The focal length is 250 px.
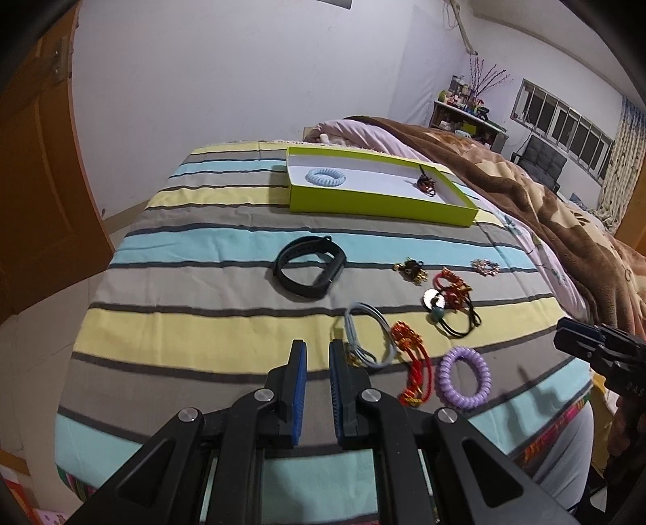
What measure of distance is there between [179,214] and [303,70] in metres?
1.342

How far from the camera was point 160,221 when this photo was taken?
0.239 m

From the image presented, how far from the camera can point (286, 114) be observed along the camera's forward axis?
1.178m

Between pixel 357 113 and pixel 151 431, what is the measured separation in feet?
6.199

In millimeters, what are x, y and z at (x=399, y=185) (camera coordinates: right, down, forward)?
(132, -163, 379)

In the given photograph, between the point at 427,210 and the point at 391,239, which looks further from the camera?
the point at 427,210

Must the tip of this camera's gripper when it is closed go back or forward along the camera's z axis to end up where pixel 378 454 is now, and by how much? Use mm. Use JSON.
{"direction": "back", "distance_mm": 77}

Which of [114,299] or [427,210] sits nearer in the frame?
[114,299]

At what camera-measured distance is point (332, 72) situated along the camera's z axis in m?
1.105

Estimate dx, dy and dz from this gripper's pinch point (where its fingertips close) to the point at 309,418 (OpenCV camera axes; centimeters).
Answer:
(-0.7, 4.9, 0.6)

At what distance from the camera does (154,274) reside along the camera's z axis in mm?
191

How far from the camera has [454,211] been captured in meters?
0.303

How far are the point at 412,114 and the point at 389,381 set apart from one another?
237.7 centimetres

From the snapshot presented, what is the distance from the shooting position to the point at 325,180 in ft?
1.067

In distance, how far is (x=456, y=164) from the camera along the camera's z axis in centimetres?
65.9

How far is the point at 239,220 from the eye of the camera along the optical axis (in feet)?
0.840

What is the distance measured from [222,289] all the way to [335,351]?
0.125 metres

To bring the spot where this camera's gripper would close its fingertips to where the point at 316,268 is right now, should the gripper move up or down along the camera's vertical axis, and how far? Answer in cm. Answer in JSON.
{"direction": "up", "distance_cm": 4.7}

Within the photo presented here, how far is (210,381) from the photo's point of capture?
14.2 cm

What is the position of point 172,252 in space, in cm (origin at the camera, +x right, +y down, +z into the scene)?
(-14.6, -3.0, 21.2)

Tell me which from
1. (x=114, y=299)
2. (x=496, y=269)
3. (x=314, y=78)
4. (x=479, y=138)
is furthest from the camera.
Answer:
(x=479, y=138)

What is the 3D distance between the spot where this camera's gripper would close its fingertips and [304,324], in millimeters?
55

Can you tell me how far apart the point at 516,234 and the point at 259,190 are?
1.949ft

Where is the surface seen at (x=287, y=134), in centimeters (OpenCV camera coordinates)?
(-19.7, -87.9, 127.8)

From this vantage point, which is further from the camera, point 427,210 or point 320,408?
point 427,210

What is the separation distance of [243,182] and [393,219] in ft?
0.692

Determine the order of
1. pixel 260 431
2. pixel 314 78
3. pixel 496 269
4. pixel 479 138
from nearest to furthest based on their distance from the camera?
1. pixel 260 431
2. pixel 496 269
3. pixel 314 78
4. pixel 479 138
